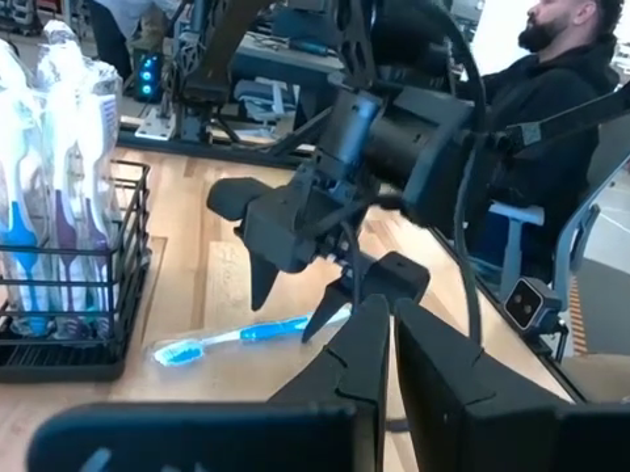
Q: gripper to the toothbrushing station at (x=54, y=268): go left or go right?
A: left
Q: What's the remaining forward stroke to the toothbrushing station at (x=54, y=268)? Answer in millimetres.
A: 130
